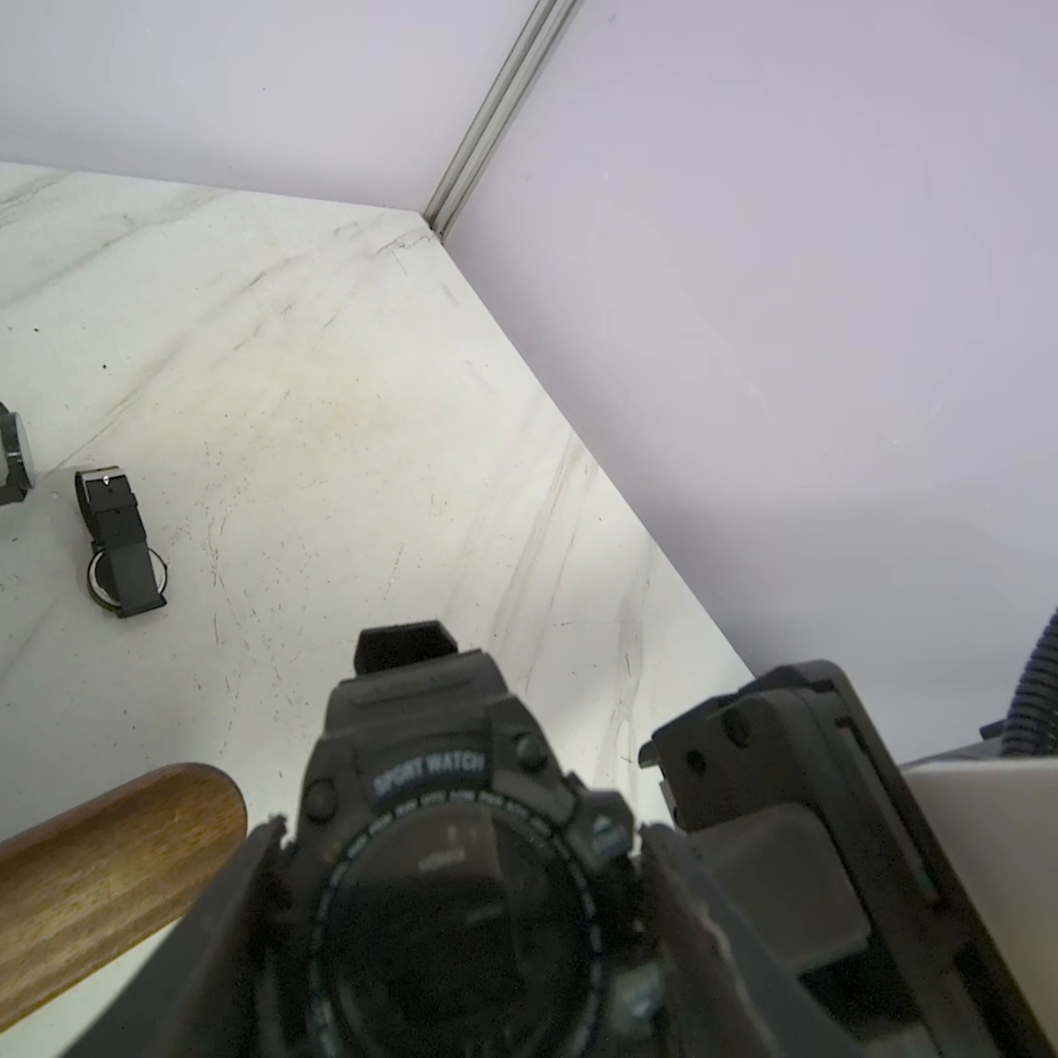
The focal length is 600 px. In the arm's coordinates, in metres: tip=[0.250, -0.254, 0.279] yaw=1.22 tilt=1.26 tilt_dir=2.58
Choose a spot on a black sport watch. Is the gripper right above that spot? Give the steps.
Black sport watch: pixel (440, 880)
Where the gripper would land: (468, 858)
Offset right in the image ≈ -0.011 m
Offset up in the image ≈ -0.006 m
Image right, in the arm's axes = (cos(yaw), sin(yaw)) = (cos(1.22), sin(1.22)) = (0.344, 0.939)
Image up, in the arm's axes = (-sin(yaw), cos(yaw)) = (-0.939, 0.344)
Move = offset right × image right + offset up × image up = -0.011 × (0.344, 0.939) + (-0.006) × (-0.939, 0.344) = (0.002, -0.012) m
New position = tip + move = (0.250, -0.254) + (0.002, -0.012) = (0.252, -0.266) m
Distance to move = √(0.002² + (-0.012)²) = 0.012 m
Lined up (within 0.02 m)? 0.012 < 0.02, so yes
